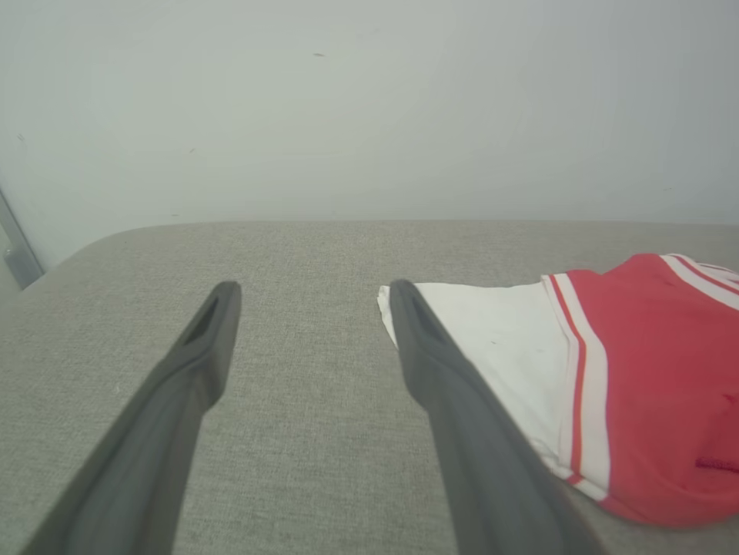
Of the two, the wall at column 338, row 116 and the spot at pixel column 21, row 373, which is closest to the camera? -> The spot at pixel column 21, row 373, I think.
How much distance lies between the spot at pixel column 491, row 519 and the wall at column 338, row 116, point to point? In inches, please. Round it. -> It comes to 21 in.
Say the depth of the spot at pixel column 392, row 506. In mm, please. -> 171 mm or so.
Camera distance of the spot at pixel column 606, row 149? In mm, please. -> About 540 mm from the camera.
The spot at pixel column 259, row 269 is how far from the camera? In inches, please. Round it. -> It's about 13 in away.
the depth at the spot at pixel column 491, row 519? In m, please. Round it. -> The camera is 0.06 m from the spot at pixel column 491, row 519.
